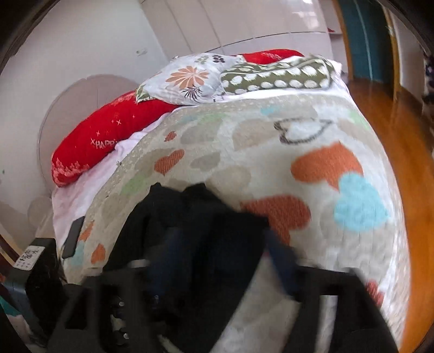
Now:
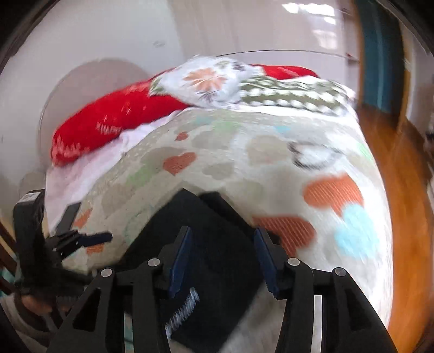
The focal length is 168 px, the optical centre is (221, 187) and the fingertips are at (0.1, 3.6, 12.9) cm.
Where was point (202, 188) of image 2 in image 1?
[190, 181]
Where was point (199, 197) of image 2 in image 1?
[185, 191]
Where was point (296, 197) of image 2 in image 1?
[285, 175]
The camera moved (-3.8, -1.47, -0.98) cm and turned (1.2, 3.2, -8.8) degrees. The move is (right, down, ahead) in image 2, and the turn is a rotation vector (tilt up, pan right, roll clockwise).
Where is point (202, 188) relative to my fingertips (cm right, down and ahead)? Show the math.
Same point in image 1: (190, 181)
Lens distortion: small
Without the rotation = (190, 181) rotated by (-1.2, -3.2, 8.8) degrees = (181, 179)
Parallax in x = 181 - 202 = -21 px
Pixels from centre = 181 - 221 = -40 px
Depth = (focal length * move right - pixels from centre * move ahead) / parallax = (168 * (-3.8) - (-40) * (-0.98)) / (-21) = (-638.4 - 39.2) / (-21) = -677.6 / (-21) = 32.3 cm
Right of the camera = (x - centre x) * depth / focal length = (202 - 221) * 32.3 / 168 = -3.7 cm
Down from the camera = (y - centre y) * depth / focal length = (188 - 187) * 32.3 / 168 = 0.2 cm
From the fingertips = (right, down, depth) - fingertips = (-3.7, 0.2, 32.3) - (0.1, 3.6, 12.9) = (-3.8, -3.4, 19.4) cm
Between the fingers? no
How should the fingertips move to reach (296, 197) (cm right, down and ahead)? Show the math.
Same point in image 1: (285, 175)
Lens distortion: too large to triangulate
Estimated depth ~ 24.6 cm
Right of the camera ~ 11.9 cm
Down from the camera ~ 1.6 cm
From the fingertips = (right, down, depth) - fingertips = (11.9, 1.6, 24.6) - (0.1, 3.6, 12.9) = (11.8, -2.0, 11.7) cm
Between the fingers? no
